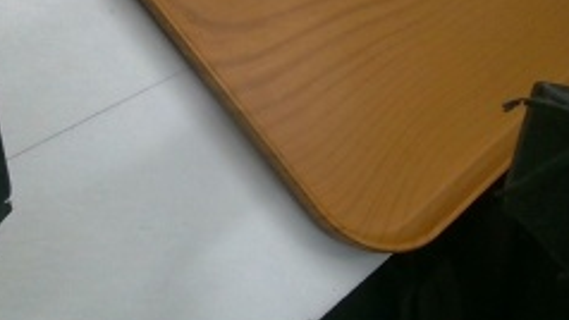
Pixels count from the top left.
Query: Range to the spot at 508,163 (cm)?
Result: 23.1
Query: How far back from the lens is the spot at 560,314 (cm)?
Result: 23.3
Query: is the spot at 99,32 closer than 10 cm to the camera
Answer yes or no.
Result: no
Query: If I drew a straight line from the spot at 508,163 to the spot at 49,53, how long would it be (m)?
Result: 0.193
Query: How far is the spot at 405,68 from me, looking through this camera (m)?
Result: 0.246
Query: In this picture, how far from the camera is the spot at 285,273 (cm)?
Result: 18.8
